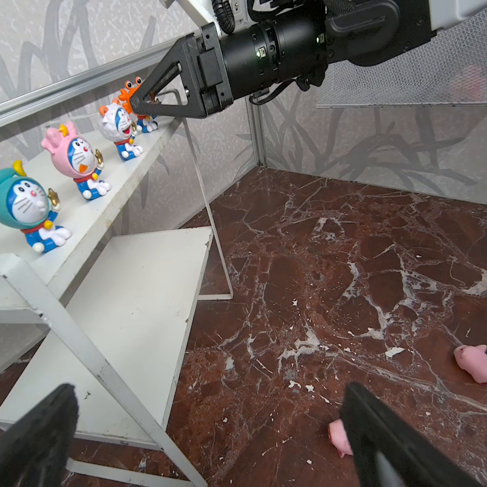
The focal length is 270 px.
Q1. Would a block dropped immediately to the image-left of the teal-hatted blue figurine crowd the space between the teal-hatted blue figurine and the pink pig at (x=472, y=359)?
A1. no

Q2. With two side-by-side cameras at this spot, which would have the bigger pixel offset between views: the teal-hatted blue figurine or the pink pig?
A2. the teal-hatted blue figurine

Q3. Would a rule saying the gripper must be to the left of the pink pig, in the camera's view, be satisfied?
A3. yes

Q4. Which half of the frame is the better place to drop a tool that must not touch the teal-hatted blue figurine, left or right?
A4. right

Q5. A caption banner slides in from one edge of the photo. From which edge, top or bottom, must it come to cover the teal-hatted blue figurine before the pink pig?
A5. top

